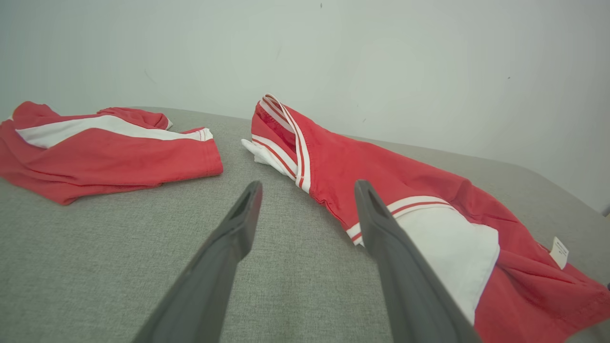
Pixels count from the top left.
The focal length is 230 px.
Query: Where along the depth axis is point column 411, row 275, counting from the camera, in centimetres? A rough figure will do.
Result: 6
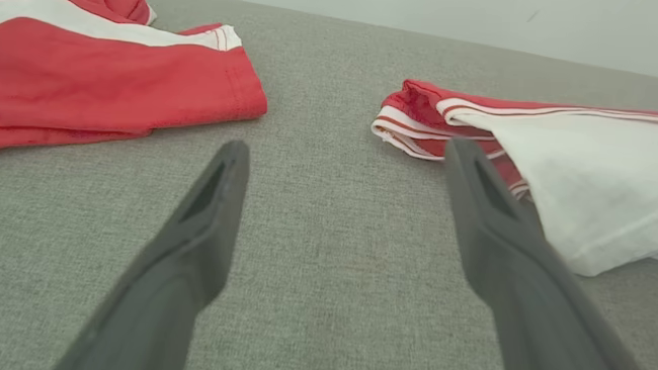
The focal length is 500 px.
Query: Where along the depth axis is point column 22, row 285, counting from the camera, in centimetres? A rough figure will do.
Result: 21
